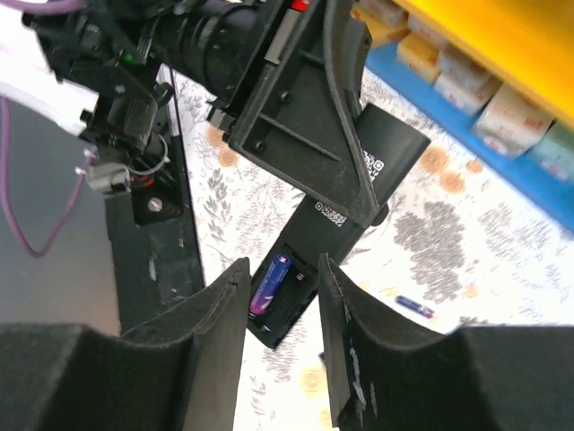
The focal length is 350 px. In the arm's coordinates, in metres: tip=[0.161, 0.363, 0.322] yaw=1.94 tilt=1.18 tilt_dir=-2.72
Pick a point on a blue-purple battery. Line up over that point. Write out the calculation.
Blue-purple battery: pixel (282, 262)
Going straight down, the gripper lands at: (296, 282)
Offset right in the image ≈ -0.008 m
Offset up in the image ≈ 0.010 m
Image right, in the arm's axes = (cos(yaw), sin(yaw)) = (cos(1.94), sin(1.94)) = (-0.361, 0.933)
Image up, in the arm's axes = (-sin(yaw), cos(yaw)) = (-0.933, -0.361)
Move = offset right · image right + offset up · image up = -0.008 · (-0.361, 0.933) + 0.010 · (-0.933, -0.361) = (-0.006, -0.011) m
New position = tip + move = (0.161, 0.363) + (-0.006, -0.011) = (0.155, 0.352) m
Length of the move = √((-0.006)² + (-0.011)²) = 0.013 m
Lined up to begin with (within 0.02 m)? 0.013 < 0.02, so yes
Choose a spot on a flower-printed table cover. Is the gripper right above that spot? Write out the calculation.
Flower-printed table cover: pixel (461, 246)
Going straight down, the gripper lands at: (296, 282)
Offset right in the image ≈ 0.186 m
Offset up in the image ≈ 0.075 m
Image right, in the arm's axes = (cos(yaw), sin(yaw)) = (cos(1.94), sin(1.94)) = (-0.361, 0.933)
Image up, in the arm's axes = (-sin(yaw), cos(yaw)) = (-0.933, -0.361)
Move = offset right · image right + offset up · image up = 0.186 · (-0.361, 0.933) + 0.075 · (-0.933, -0.361) = (-0.137, 0.146) m
New position = tip + move = (0.161, 0.363) + (-0.137, 0.146) = (0.024, 0.509) m
Length of the move = √((-0.137)² + 0.146²) = 0.200 m
Lined up (within 0.02 m)? 0.200 ≥ 0.02, so no
